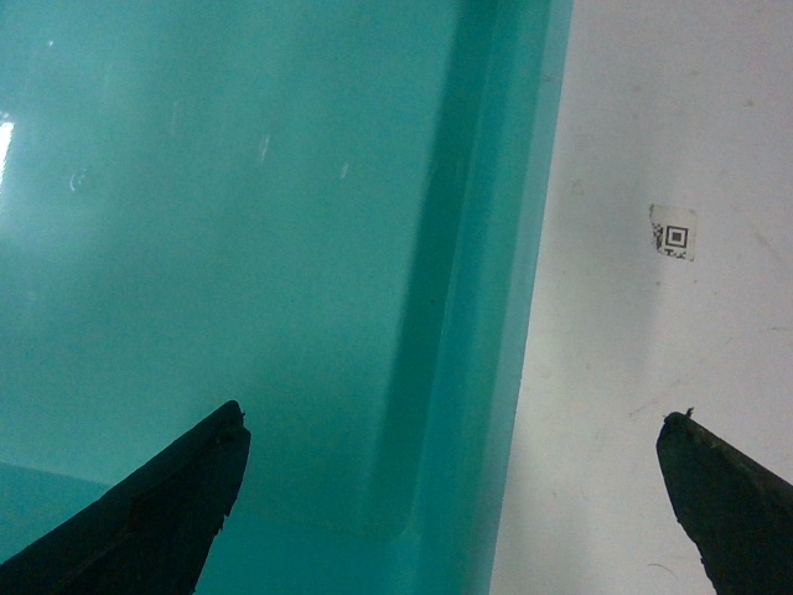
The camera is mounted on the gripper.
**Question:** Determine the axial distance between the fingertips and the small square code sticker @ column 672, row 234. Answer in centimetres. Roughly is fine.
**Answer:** 10 centimetres more.

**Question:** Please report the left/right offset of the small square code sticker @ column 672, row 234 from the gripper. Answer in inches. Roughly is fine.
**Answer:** My estimate is 4 inches right.

